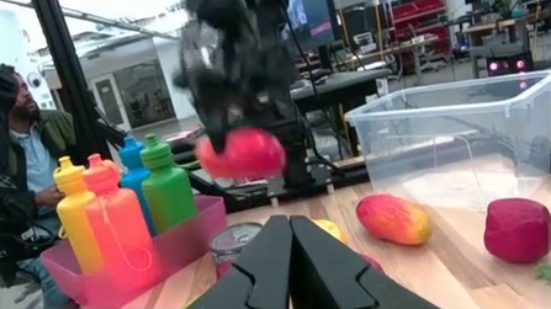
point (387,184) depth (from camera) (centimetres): 64.8
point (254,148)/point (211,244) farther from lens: point (211,244)
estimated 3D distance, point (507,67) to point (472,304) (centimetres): 537.5
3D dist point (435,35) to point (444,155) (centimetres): 521.7
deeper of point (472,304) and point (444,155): point (444,155)
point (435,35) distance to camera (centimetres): 522.1
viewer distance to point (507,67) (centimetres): 495.4
